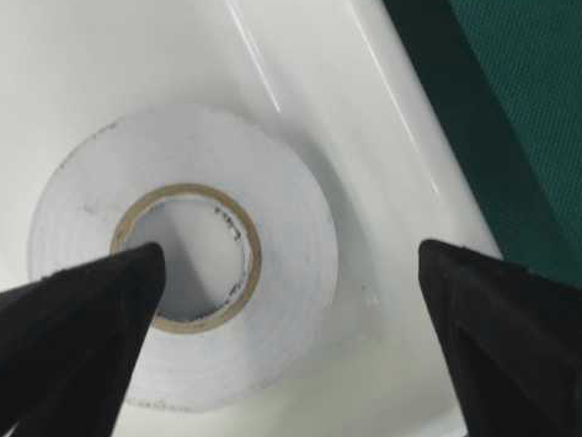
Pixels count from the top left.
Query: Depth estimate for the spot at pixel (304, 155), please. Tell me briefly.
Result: About 0.213 metres from the camera.
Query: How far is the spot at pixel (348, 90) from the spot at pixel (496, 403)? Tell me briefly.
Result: Just about 0.092 metres.
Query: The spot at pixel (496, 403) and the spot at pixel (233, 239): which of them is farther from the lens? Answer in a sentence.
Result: The farther one is the spot at pixel (233, 239).
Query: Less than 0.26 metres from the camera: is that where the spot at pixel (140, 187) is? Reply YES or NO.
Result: YES
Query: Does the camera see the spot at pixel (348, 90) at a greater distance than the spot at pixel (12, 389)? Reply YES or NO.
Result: YES
